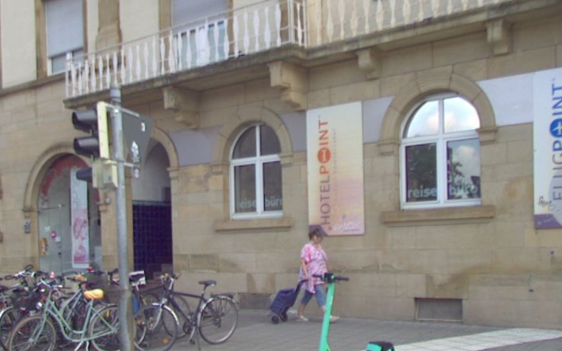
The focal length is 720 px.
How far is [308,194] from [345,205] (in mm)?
798

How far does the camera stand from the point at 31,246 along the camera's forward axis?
17.7m

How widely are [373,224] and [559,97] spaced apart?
10.9 ft

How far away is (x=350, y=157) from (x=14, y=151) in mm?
9819

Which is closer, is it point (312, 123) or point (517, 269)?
point (517, 269)

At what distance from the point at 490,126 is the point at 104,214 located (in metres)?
8.73

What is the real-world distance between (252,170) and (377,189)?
17.2 ft

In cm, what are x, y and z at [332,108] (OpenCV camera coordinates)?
(86, -110, 1292)

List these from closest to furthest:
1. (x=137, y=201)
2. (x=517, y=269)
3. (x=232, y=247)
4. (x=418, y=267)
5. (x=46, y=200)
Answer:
(x=517, y=269) → (x=418, y=267) → (x=232, y=247) → (x=137, y=201) → (x=46, y=200)

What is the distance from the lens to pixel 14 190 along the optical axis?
18128mm

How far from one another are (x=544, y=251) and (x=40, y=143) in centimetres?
1202

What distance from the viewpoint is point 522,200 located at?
11.1 meters

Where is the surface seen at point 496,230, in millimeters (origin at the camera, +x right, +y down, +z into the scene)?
(3206, 832, 11241)

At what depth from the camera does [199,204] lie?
1459 centimetres

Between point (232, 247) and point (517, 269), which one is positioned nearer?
point (517, 269)

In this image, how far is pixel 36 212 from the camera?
58.8 feet

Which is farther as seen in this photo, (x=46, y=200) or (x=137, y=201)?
(x=46, y=200)

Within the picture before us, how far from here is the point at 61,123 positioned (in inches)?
679

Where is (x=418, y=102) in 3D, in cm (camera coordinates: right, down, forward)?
(221, -112, 1228)

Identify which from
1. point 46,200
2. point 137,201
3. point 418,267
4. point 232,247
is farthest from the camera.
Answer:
point 46,200

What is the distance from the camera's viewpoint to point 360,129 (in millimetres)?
12603

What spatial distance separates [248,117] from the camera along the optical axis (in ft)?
45.7

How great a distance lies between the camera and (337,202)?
1274 cm
